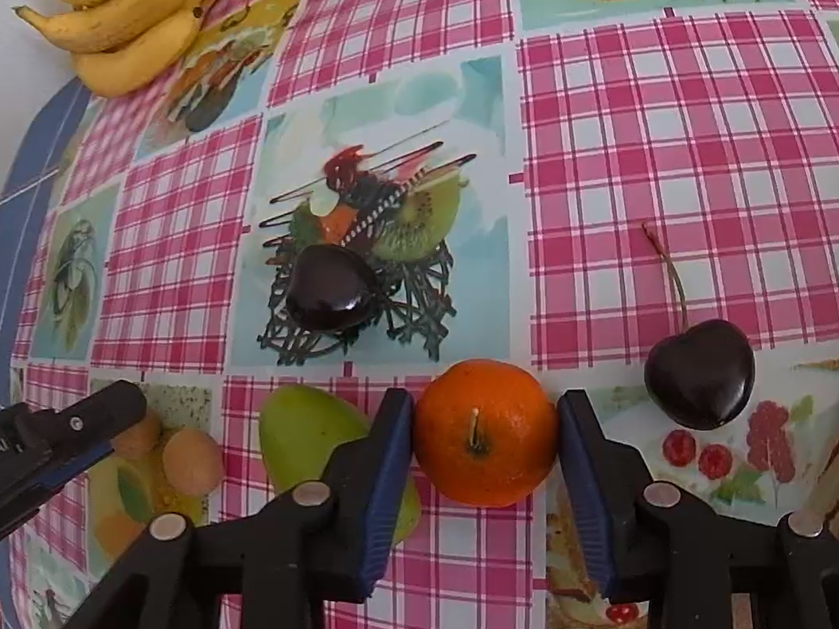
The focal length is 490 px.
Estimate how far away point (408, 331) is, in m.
0.154
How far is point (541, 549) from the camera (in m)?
0.120
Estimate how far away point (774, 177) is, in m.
0.130
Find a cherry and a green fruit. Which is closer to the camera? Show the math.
Cherry: at (335, 289), depth ≈ 14.6 cm
Green fruit: at (304, 422), depth ≈ 12.1 cm
Compare the depths: 12.1 < 14.6
Closer: green fruit
